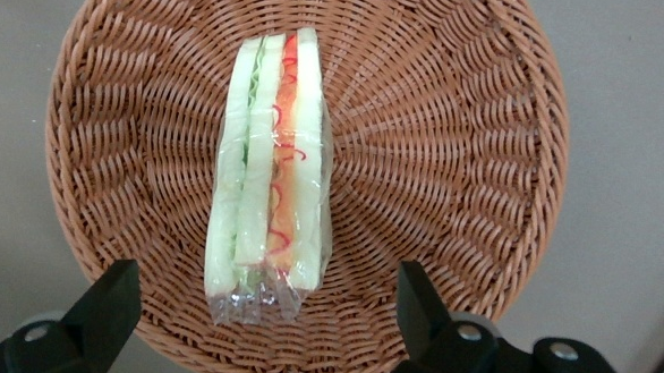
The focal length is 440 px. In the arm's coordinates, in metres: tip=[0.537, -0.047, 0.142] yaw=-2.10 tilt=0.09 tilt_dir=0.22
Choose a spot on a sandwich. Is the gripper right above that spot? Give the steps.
Sandwich: pixel (270, 172)
Where the gripper would land: (277, 251)
Offset right in the image ~ -0.006 m
Offset up in the image ~ 0.028 m
Image right, in the arm's axes = (cos(yaw), sin(yaw)) = (cos(-2.10), sin(-2.10)) = (-0.505, -0.863)
Image up, in the arm's axes = (-sin(yaw), cos(yaw)) = (0.863, -0.505)
Move = offset right * image right + offset up * image up = -0.006 * (-0.505, -0.863) + 0.028 * (0.863, -0.505) = (0.027, -0.009) m
New position = tip + move = (0.537, -0.047) + (0.027, -0.009) = (0.564, -0.056) m
Length of the move = sqrt(0.027**2 + (-0.009)**2) = 0.028 m
Lined up (within 0.02 m)? 0.028 >= 0.02, so no
